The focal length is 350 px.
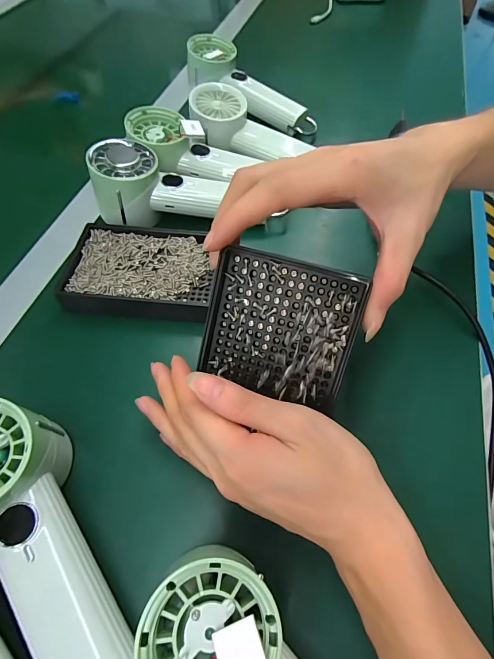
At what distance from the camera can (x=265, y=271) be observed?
0.699 feet

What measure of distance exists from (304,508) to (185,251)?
253 mm

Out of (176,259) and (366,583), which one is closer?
(366,583)

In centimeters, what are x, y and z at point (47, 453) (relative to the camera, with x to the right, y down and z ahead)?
(-12.4, 7.7, 21.4)

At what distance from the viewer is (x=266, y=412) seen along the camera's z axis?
0.608 ft

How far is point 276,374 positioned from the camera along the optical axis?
0.223 meters

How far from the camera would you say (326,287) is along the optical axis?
0.206m

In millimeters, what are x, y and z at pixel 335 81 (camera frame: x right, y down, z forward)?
(221, -609, 897)

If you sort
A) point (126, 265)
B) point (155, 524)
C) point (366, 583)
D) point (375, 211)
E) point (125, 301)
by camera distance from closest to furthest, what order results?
point (366, 583) < point (375, 211) < point (155, 524) < point (125, 301) < point (126, 265)

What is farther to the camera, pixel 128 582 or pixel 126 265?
pixel 126 265

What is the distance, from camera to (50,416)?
256 mm

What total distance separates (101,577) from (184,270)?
240mm

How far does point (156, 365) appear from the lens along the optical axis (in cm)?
24.7

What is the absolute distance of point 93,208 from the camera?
0.391 meters

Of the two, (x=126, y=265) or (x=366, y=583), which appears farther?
(x=126, y=265)

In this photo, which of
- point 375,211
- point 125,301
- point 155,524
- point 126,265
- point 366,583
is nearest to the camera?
point 366,583

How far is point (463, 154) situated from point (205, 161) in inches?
10.01

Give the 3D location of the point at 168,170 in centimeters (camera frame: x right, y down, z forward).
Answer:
(-8.2, -16.3, 37.5)

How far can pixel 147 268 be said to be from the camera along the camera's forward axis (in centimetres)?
33.2

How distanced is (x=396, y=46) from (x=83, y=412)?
3.483ft

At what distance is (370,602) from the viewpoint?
16.5 cm

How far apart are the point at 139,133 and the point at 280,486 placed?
14.98 inches

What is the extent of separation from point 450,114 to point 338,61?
1.362ft
